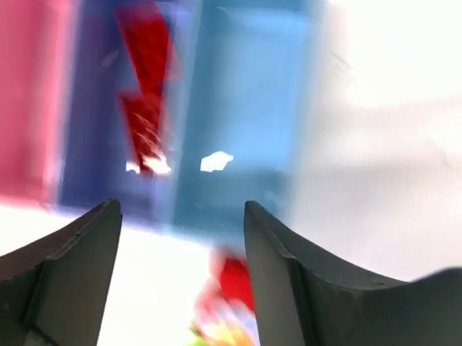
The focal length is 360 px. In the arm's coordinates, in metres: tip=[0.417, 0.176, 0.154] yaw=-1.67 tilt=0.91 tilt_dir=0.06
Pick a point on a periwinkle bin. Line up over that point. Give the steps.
Periwinkle bin: at (101, 67)
Going straight down, the gripper lands at: (222, 191)
Gap right in the image: about -0.095 m
Gap up in the image: about 0.098 m
Image right, in the arm's axes = (cos(yaw), sin(yaw)) = (cos(-1.67), sin(-1.67)) = (-0.099, -0.995)
Image up, in the arm's axes = (-sin(yaw), cos(yaw)) = (0.995, -0.099)
Move = gap right * image right + gap up * image up = -0.095 * (-0.099, -0.995) + 0.098 * (0.995, -0.099) = (0.107, 0.085) m
New position = tip + move = (0.417, 0.176) + (0.107, 0.085) = (0.524, 0.261) m
Distance to move = sqrt(0.107^2 + 0.085^2) = 0.137 m
Lined up to begin with (within 0.02 m)? 0.137 >= 0.02, so no
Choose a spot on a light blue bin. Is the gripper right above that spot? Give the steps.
Light blue bin: at (250, 84)
Going straight down, the gripper lands at: (222, 191)
Gap right in the image: about 0.022 m
Gap up in the image: about 0.083 m
Image right, in the arm's axes = (cos(yaw), sin(yaw)) = (cos(-1.67), sin(-1.67)) = (-0.099, -0.995)
Image up, in the arm's axes = (-sin(yaw), cos(yaw)) = (0.995, -0.099)
Move = gap right * image right + gap up * image up = 0.022 * (-0.099, -0.995) + 0.083 * (0.995, -0.099) = (0.080, -0.030) m
New position = tip + move = (0.417, 0.176) + (0.080, -0.030) = (0.497, 0.146) m
Distance to move = sqrt(0.080^2 + (-0.030)^2) = 0.085 m
Lined up (within 0.02 m)? 0.085 >= 0.02, so no
